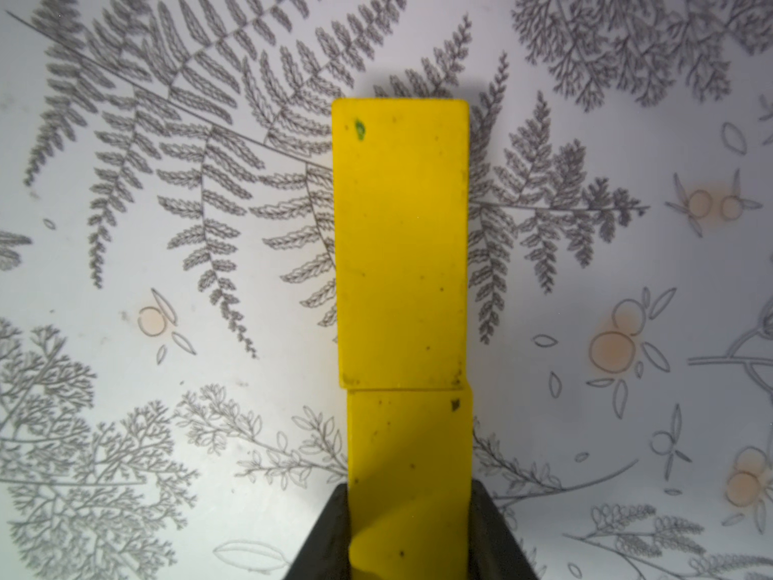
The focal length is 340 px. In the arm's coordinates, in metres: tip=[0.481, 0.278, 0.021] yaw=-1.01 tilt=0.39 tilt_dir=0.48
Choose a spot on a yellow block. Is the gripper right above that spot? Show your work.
Yellow block: pixel (409, 448)
Where the gripper would land: (406, 501)
Error right in the picture ~ 0.000 m
Error up in the picture ~ 0.020 m
Picture right, in the arm's axes = (cos(yaw), sin(yaw)) = (cos(-1.01), sin(-1.01)) = (0.532, -0.847)
Picture up, in the arm's axes = (-sin(yaw), cos(yaw)) = (0.847, 0.532)
Move = error right * picture right + error up * picture up = 0.000 * (0.532, -0.847) + 0.020 * (0.847, 0.532) = (0.017, 0.011) m
New position = tip + move = (0.481, 0.278) + (0.017, 0.011) = (0.498, 0.289) m
Length of the move = sqrt(0.017**2 + 0.011**2) = 0.02025 m
Lined up (within 0.02 m)? 0.02025 >= 0.02, so no
